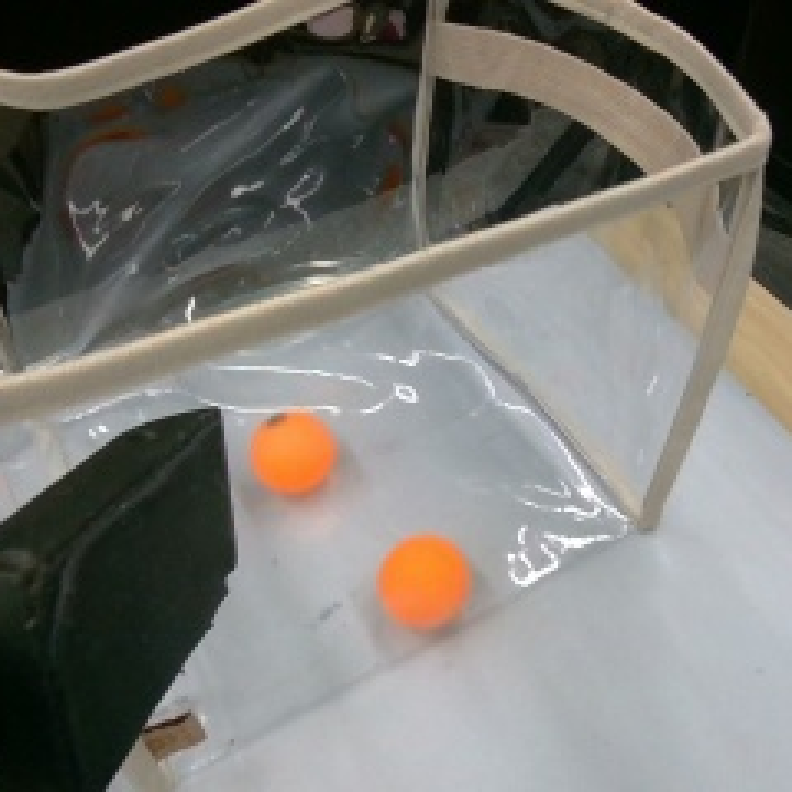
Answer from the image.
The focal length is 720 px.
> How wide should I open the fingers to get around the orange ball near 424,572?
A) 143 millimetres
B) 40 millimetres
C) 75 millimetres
B)
